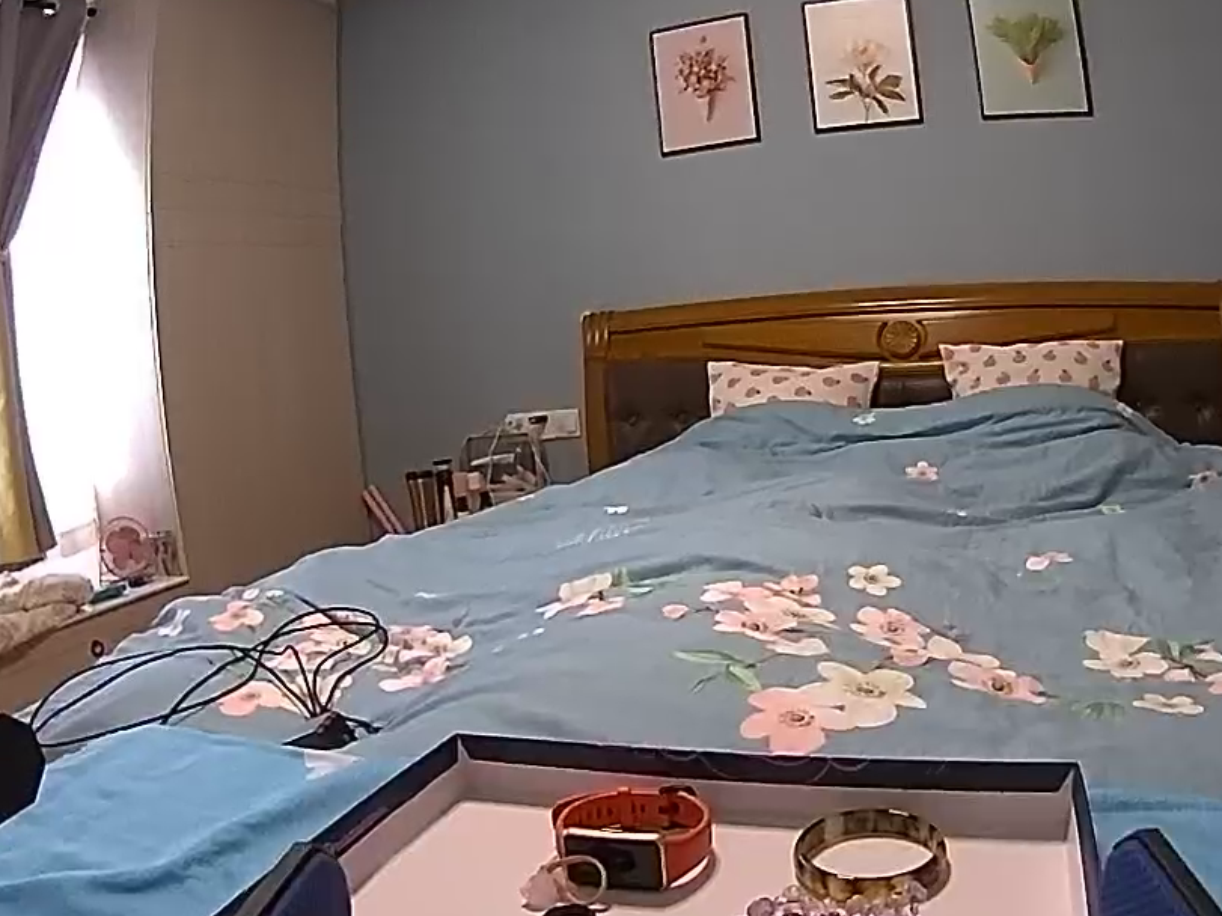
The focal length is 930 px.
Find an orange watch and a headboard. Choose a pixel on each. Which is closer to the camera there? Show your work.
Orange watch: at (659, 844), depth ≈ 35.0 cm
Headboard: at (1186, 335), depth ≈ 200.9 cm
Compare the depths: 35.0 < 200.9
Closer: orange watch
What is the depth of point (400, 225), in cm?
276.4
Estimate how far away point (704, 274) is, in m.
2.476
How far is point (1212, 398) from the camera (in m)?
2.003
